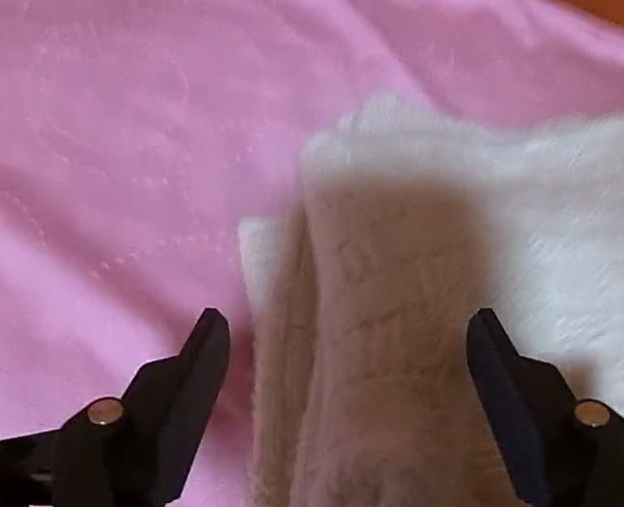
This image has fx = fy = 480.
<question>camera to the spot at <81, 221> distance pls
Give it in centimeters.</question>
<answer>Estimated at 21.3cm.</answer>
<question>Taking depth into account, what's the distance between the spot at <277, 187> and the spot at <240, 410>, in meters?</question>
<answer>0.110m</answer>
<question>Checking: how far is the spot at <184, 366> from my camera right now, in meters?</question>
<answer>Maybe 0.096m.</answer>
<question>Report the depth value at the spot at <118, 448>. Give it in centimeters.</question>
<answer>Around 7.3cm.</answer>
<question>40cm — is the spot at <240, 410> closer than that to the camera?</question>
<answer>Yep.</answer>
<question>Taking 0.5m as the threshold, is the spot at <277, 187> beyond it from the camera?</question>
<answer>Nope.</answer>
